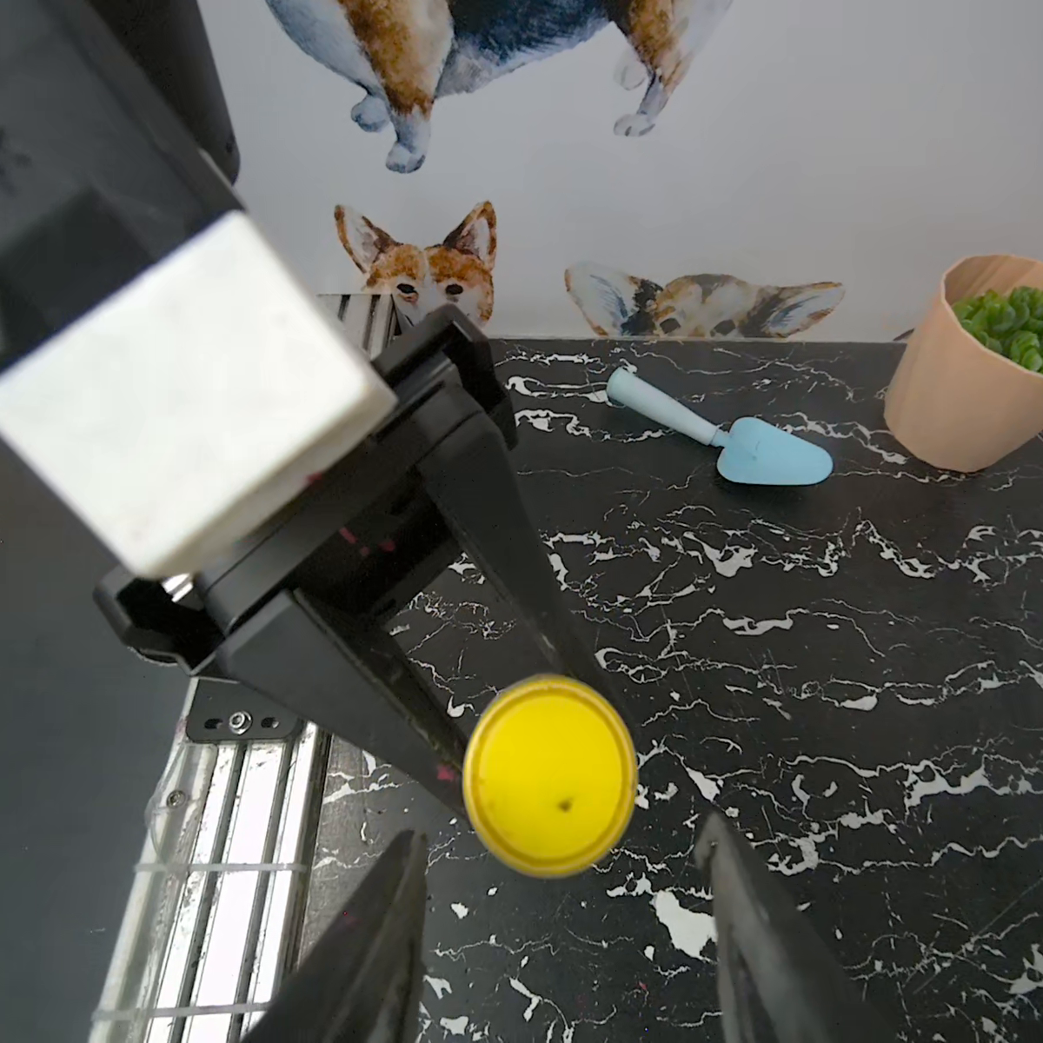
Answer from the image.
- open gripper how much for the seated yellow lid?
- About 3.4 centimeters.
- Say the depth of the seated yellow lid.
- About 11.3 centimeters.
